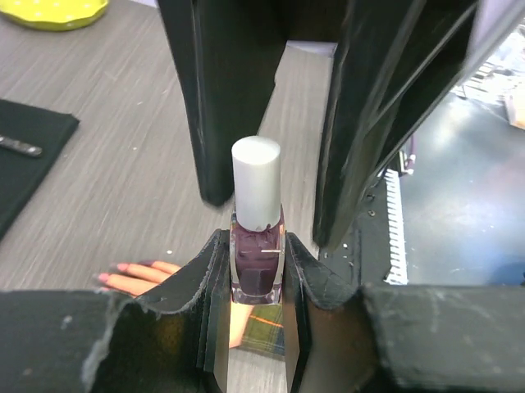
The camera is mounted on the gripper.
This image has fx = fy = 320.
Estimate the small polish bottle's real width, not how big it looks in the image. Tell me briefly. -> Close to 1.9 centimeters.
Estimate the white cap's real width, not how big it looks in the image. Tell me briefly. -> Close to 1.5 centimeters.
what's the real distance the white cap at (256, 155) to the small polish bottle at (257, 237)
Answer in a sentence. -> The distance is about 3.2 centimeters.
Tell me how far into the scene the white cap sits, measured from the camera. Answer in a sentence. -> The camera is 9.9 centimeters from the white cap.
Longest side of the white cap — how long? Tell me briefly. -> About 3.3 centimeters.
